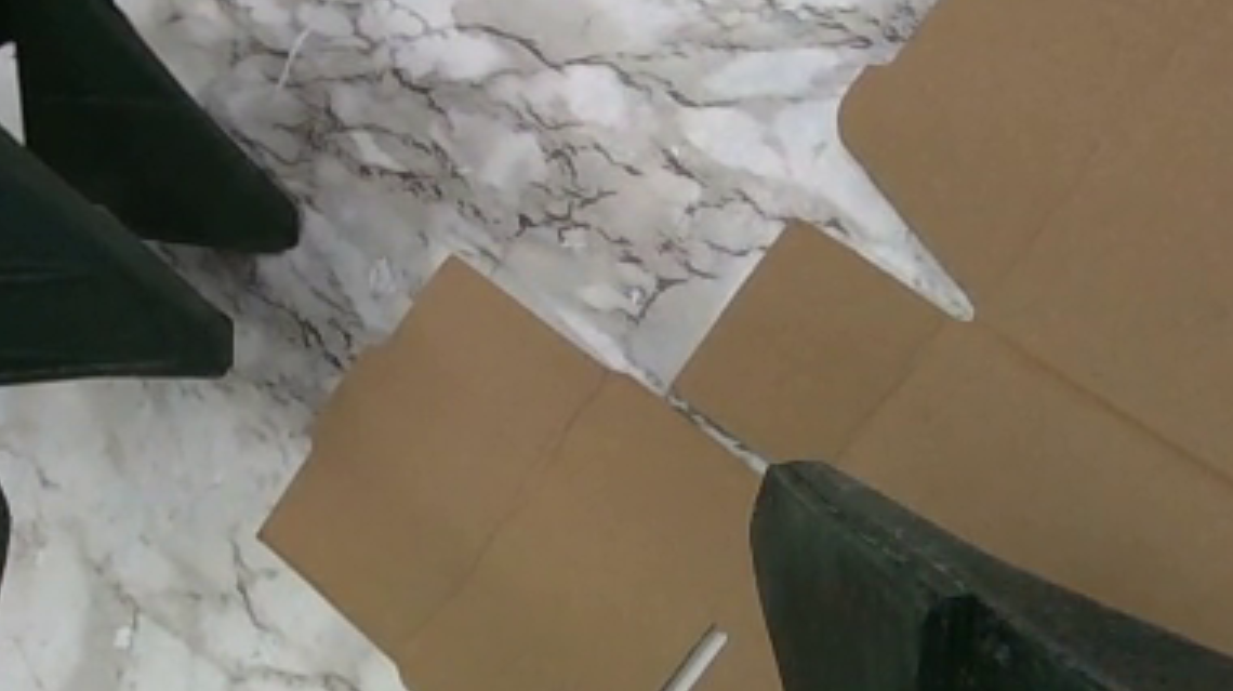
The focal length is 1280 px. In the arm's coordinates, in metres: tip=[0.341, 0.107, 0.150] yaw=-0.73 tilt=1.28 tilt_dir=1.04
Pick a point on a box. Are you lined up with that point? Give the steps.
Box: at (1176, 144)
Where the gripper would land if it went straight down: (754, 607)
Error right in the image ≈ 0.091 m
Error up in the image ≈ 0.079 m
Image right, in the arm's axes = (cos(yaw), sin(yaw)) = (cos(-0.73), sin(-0.73)) = (0.745, -0.667)
Image up, in the arm's axes = (-sin(yaw), cos(yaw)) = (0.667, 0.745)
Move = error right · image right + error up · image up = 0.091 · (0.745, -0.667) + 0.079 · (0.667, 0.745) = (0.120, -0.002) m
Target = tip + move = (0.341, 0.107) + (0.120, -0.002) = (0.461, 0.105) m
Length of the move = √(0.120² + (-0.002)²) = 0.120 m
Lined up (within 0.02 m)? 0.120 ≥ 0.02, so no
